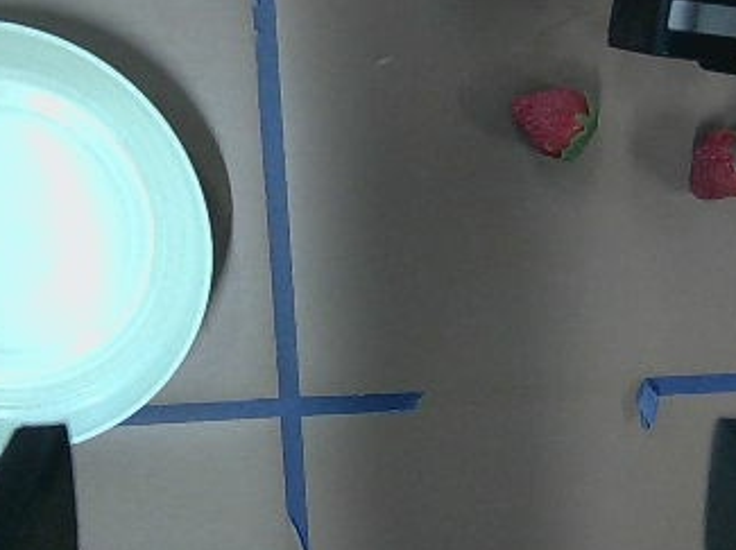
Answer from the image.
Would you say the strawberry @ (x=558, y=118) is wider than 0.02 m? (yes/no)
yes

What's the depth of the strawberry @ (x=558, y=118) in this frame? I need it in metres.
0.440 m

